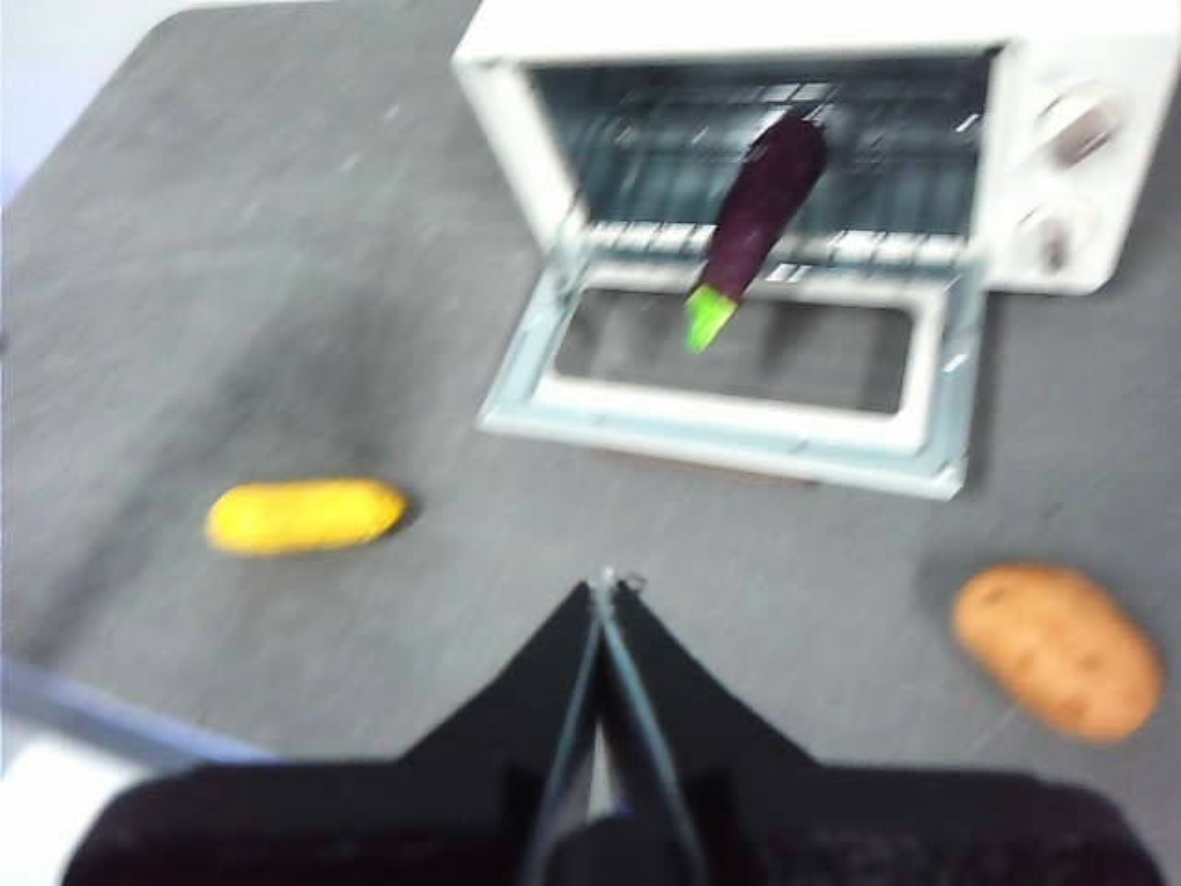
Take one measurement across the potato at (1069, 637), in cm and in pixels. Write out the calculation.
Actual size ≈ 6.4 cm
Opposite edges: (1012, 695), (1109, 598)
Size in the image = √((1109 - 1012)² + (695 - 598)²) = 137 px
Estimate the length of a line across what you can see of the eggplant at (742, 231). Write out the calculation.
Actual size ≈ 3.6 cm
Opposite edges: (717, 217), (770, 248)
Size in the image = √((770 - 717)² + (248 - 217)²) = 61 px
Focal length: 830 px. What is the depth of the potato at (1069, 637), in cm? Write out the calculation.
Distance from the camera = focal length × actual size / size in the image = 830 × 6.4 / 137 = 38.8 cm
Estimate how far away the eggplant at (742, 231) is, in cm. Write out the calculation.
Distance from the camera = focal length × actual size / size in the image = 830 × 3.6 / 61 = 49.0 cm
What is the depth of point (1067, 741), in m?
0.406
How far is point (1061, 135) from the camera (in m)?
0.404
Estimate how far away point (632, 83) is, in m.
0.617
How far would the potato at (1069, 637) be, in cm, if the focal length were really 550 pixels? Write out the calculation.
Distance from the camera = focal length × actual size / size in the image = 550 × 6.4 / 137 = 25.7 cm
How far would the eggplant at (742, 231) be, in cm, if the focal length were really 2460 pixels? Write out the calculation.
Distance from the camera = focal length × actual size / size in the image = 2460 × 3.6 / 61 = 145.2 cm
